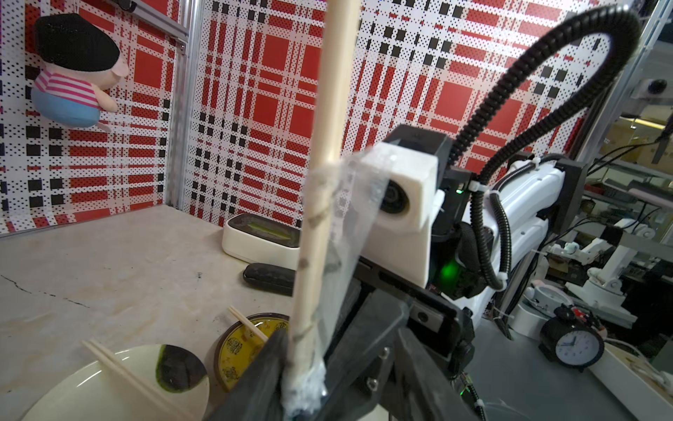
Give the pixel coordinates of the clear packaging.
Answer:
(342, 226)

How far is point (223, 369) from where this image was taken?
12.26 inches

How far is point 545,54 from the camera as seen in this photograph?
109 millimetres

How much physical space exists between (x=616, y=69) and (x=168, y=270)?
602mm

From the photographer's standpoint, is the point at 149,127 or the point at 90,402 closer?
the point at 90,402

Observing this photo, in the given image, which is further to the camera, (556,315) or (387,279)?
(556,315)

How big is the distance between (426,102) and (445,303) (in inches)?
21.80

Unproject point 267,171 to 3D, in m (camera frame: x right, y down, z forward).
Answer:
(-0.214, -0.101, 0.697)

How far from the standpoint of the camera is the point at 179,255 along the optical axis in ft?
1.665

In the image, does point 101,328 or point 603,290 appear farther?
point 603,290

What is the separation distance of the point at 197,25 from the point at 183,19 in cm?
3.2

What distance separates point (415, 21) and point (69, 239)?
843 mm

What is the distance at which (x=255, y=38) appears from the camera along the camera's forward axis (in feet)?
2.061

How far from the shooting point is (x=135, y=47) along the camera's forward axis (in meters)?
0.543

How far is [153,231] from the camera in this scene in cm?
55.5

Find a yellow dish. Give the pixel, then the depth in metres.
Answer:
[237,352], 0.342 metres

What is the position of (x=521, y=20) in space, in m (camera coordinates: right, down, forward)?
(0.394, -0.384, 0.515)

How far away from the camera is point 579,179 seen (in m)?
0.320

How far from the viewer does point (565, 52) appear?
1.672 ft
